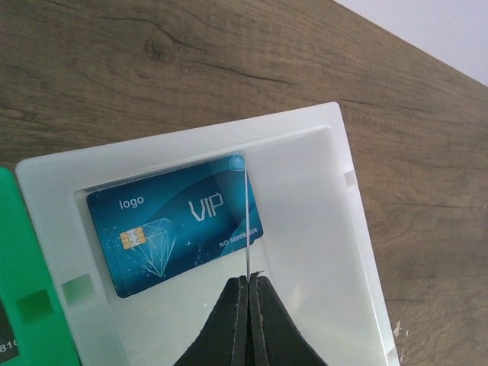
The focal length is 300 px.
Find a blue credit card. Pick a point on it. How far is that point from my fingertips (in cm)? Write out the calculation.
Where the fingertips would meet: at (248, 294), depth ≈ 9.5 cm
Blue credit card: at (165, 224), depth ≈ 15.2 cm
Ahead = object depth - fingertip depth = 15.2 - 9.5 = 5.7 cm
Right of the fingertips ≈ -4.2 cm
Down from the fingertips ≈ -1.5 cm
Total distance = √(ahead² + right² + down²) = √(5.7² + (-4.2)² + (-1.5)²) = 7.2 cm
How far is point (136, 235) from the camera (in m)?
0.145
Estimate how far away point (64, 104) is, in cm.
14.5
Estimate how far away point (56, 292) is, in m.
0.074
